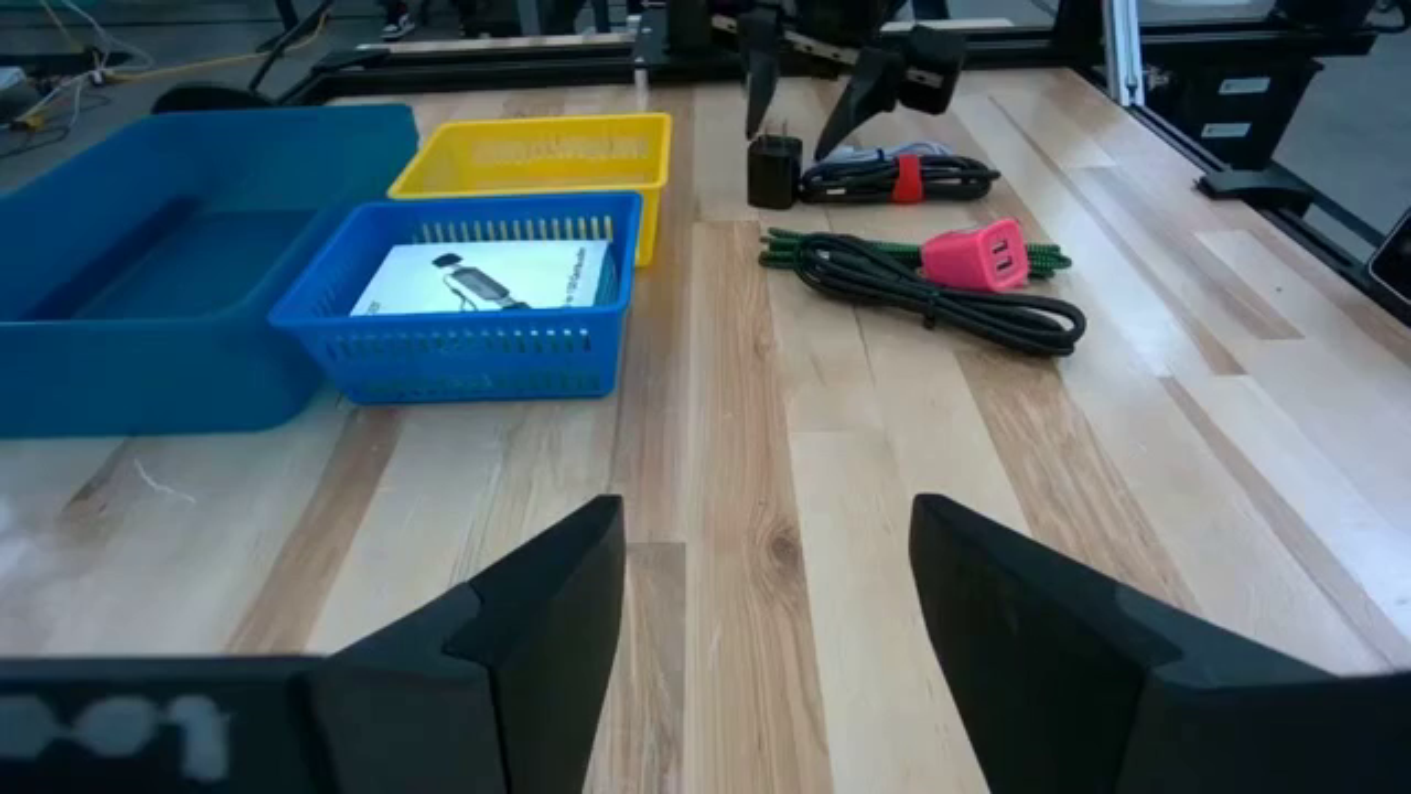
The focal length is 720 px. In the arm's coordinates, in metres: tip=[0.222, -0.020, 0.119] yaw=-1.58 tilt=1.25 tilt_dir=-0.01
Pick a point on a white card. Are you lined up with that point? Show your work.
White card: at (475, 287)
Going straight down, the gripper lands: below the picture
Error right in the picture ≈ -0.127 m
Error up in the picture ≈ 0.236 m
Picture right, in the arm's axes = (cos(yaw), sin(yaw)) = (cos(-1.58), sin(-1.58)) = (-0.009, -1.000)
Picture up, in the arm's axes = (-sin(yaw), cos(yaw)) = (1.000, -0.009)
Move = error right * picture right + error up * picture up = -0.127 * (-0.009, -1.000) + 0.236 * (1.000, -0.009) = (0.237, 0.125) m
New position = tip + move = (0.222, -0.020) + (0.237, 0.125) = (0.459, 0.105) m
Distance to move = sqrt(0.237^2 + 0.125^2) = 0.268 m
Lined up (within 0.02 m)? 0.268 >= 0.02, so no
